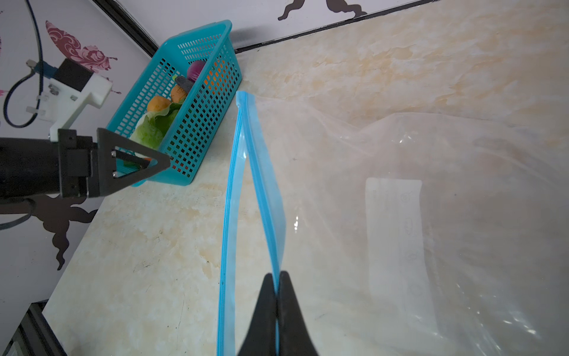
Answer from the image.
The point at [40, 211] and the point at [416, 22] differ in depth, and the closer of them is the point at [416, 22].
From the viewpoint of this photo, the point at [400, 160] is 25 centimetres away.
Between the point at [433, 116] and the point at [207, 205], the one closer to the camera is the point at [433, 116].
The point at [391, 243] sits 22 centimetres from the camera.
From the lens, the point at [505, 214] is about 19 centimetres away.
